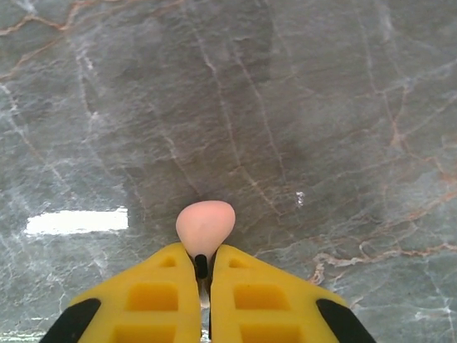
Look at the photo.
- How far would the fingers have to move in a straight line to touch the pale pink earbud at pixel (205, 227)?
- 12 mm
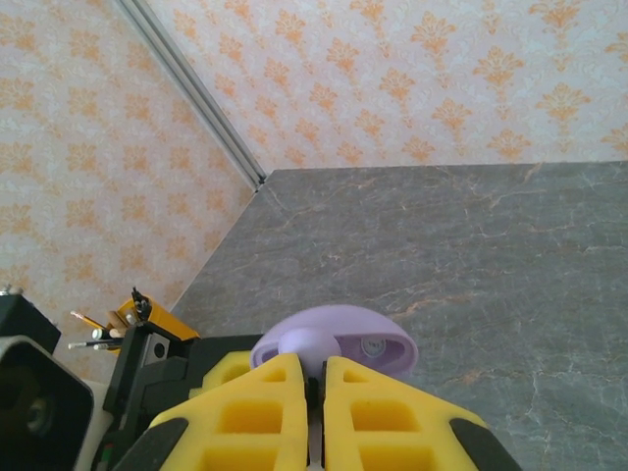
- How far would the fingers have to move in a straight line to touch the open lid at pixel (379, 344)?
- 24 mm
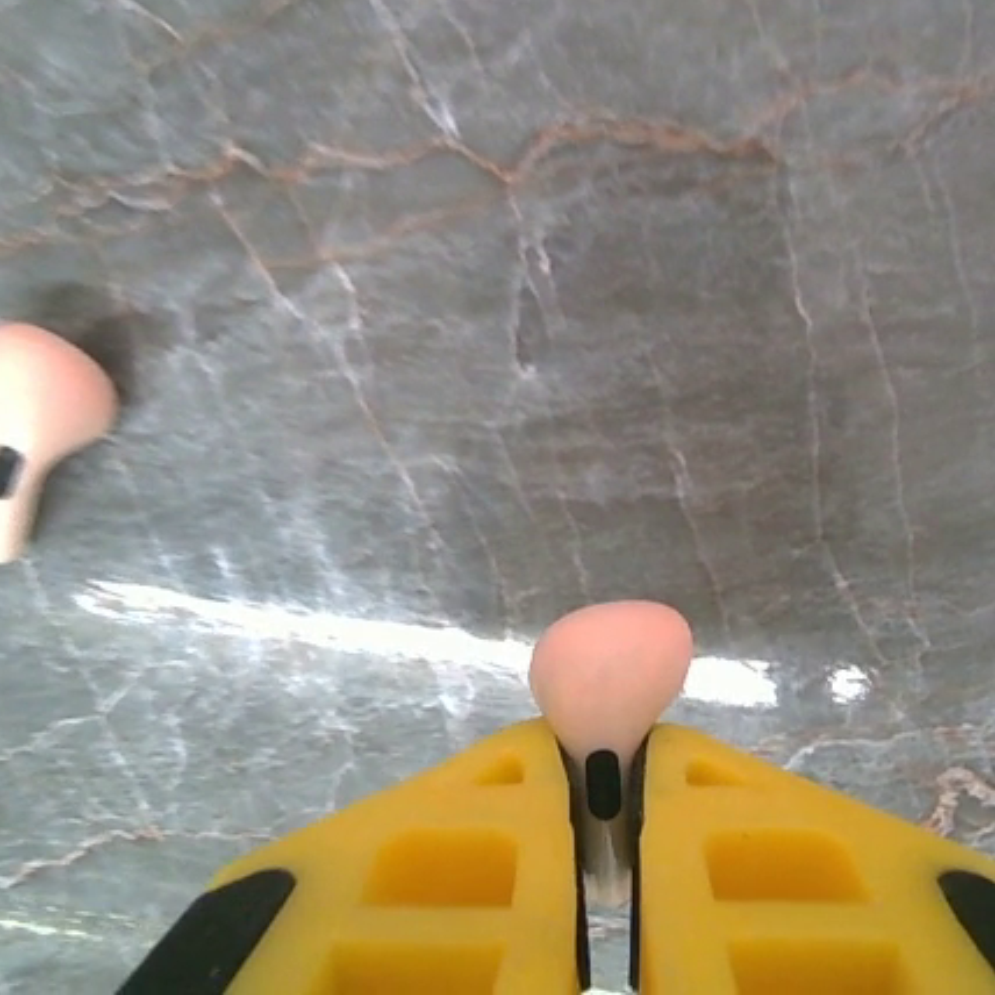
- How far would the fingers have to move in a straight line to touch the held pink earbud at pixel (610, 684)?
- 9 mm
